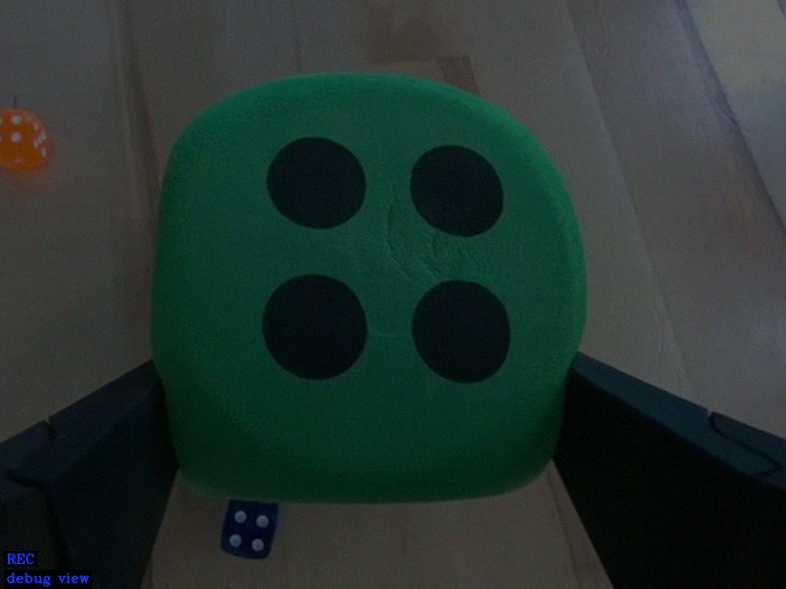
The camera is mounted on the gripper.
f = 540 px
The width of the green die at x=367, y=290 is 0.074 meters.
